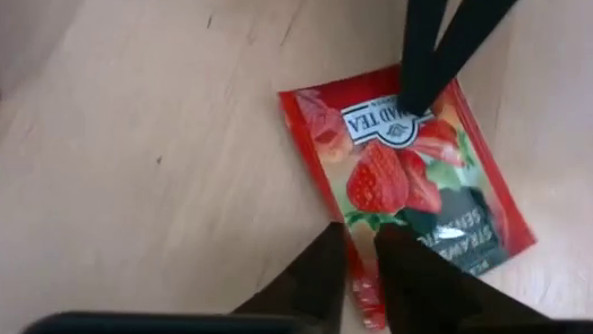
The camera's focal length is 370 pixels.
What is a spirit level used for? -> A spirit level is used to check whether a surface is horizontal or vertical.
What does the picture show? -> A red strawberry tea sachet lies on a pale wooden-looking surface between the black fingers of a gripper.
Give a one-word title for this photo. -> Tea
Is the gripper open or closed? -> The gripper is open.
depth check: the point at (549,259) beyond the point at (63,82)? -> yes
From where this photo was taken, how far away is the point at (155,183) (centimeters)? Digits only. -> 8.5
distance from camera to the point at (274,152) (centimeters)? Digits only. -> 9.2
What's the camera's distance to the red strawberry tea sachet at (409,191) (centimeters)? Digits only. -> 9.7
